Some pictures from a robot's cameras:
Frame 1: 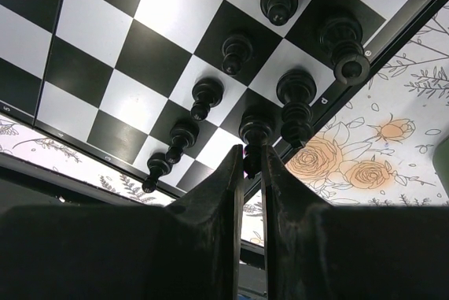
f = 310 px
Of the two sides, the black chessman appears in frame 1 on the right.
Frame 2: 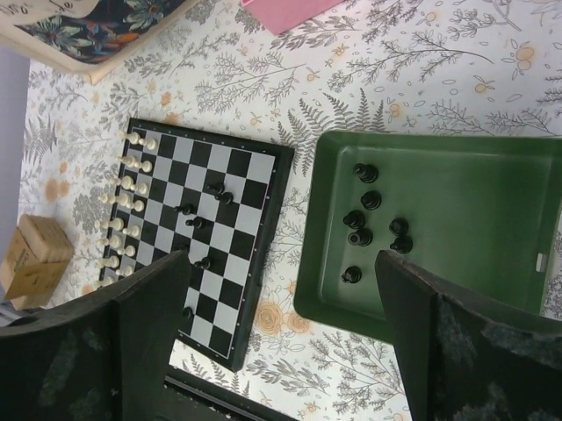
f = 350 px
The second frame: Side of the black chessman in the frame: right.
